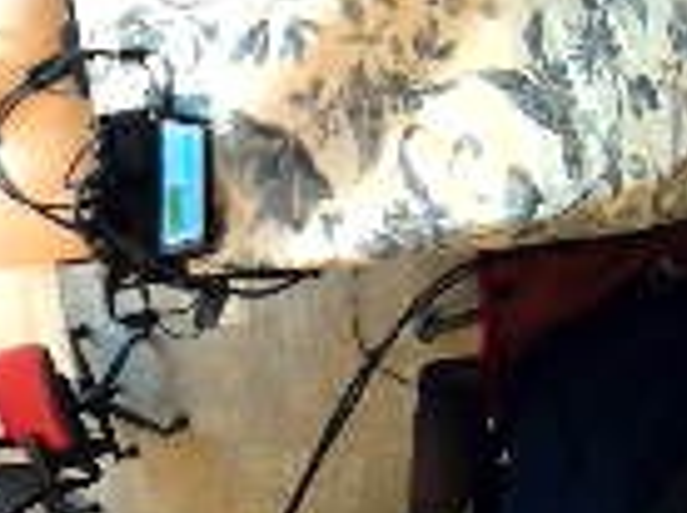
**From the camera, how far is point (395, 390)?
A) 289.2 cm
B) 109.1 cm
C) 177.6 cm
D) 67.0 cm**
B) 109.1 cm

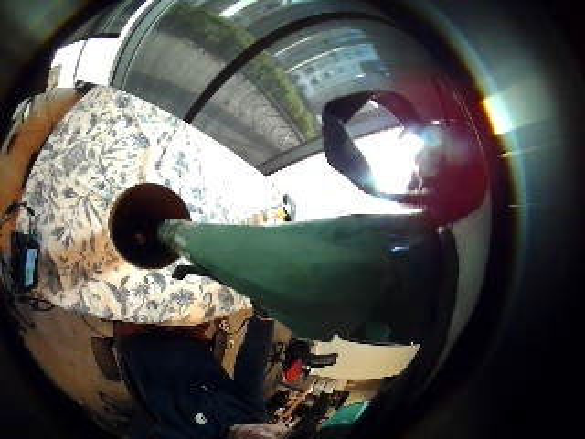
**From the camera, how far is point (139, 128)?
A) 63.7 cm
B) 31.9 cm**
B) 31.9 cm

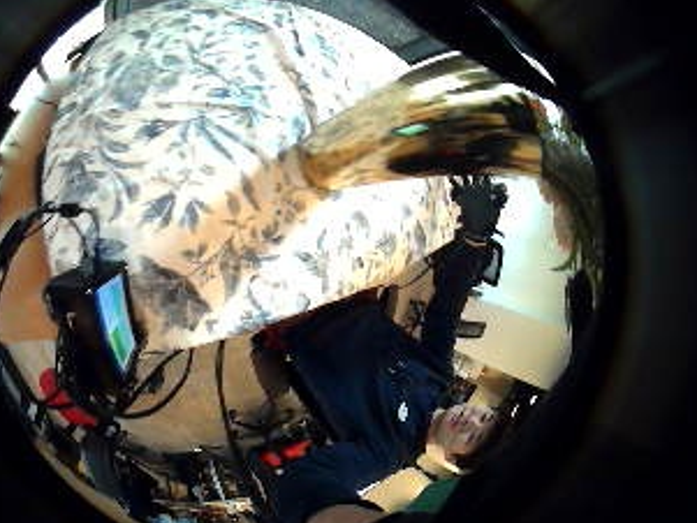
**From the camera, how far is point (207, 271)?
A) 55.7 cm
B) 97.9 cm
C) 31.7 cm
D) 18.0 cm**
D) 18.0 cm

